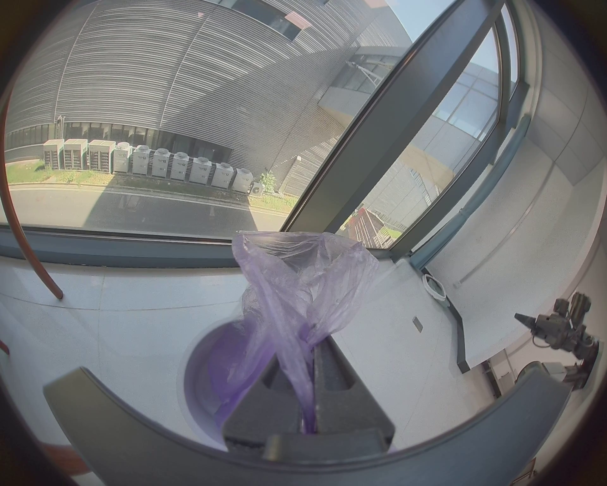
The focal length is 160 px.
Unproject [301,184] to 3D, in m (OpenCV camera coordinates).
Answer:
(-0.008, -0.215, 0.581)

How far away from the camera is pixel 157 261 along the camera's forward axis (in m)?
0.395

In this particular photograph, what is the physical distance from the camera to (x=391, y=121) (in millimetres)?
351

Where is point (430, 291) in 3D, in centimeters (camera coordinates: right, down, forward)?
(156.6, 60.0, 167.3)

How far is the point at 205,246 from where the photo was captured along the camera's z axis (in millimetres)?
519

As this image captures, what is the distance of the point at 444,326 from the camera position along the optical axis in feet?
4.313

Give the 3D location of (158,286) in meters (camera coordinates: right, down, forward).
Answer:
(-0.419, 0.126, 0.373)

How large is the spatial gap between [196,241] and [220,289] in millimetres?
184

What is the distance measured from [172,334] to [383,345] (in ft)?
2.829

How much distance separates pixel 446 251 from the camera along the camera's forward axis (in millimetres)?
2006

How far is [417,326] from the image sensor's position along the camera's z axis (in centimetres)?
98.5

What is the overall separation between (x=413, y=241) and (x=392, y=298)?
76.0cm

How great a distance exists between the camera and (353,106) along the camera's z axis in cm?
41.5

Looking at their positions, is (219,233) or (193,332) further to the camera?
(219,233)

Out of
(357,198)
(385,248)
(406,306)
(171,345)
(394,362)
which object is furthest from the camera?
(385,248)

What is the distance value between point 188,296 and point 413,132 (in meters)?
0.793

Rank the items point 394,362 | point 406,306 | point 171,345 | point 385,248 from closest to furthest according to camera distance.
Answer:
1. point 171,345
2. point 394,362
3. point 406,306
4. point 385,248

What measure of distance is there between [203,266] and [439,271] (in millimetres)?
2915

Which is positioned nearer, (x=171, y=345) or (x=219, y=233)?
(x=171, y=345)

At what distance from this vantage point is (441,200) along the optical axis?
1.261 m

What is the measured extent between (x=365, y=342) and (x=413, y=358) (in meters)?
0.423

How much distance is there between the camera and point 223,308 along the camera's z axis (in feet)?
1.511

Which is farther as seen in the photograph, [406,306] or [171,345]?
[406,306]
